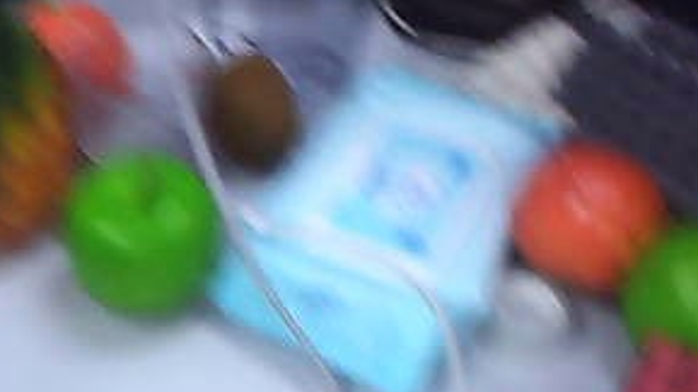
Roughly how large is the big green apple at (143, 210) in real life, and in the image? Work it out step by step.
Physical span ≈ 8.2 cm
Edges: (143, 153), (143, 313)
Span in pixels = 313 − 153 = 160 px
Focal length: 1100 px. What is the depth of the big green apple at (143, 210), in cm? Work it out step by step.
Distance from the camera = focal length × physical span / span in pixels = 1100 × 8.2 / 160 = 56.4 cm
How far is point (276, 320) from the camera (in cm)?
54.9
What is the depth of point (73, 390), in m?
0.546
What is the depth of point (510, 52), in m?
0.693
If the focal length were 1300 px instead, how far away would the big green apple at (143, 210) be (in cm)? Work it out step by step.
Distance from the camera = focal length × physical span / span in pixels = 1300 × 8.2 / 160 = 66.6 cm
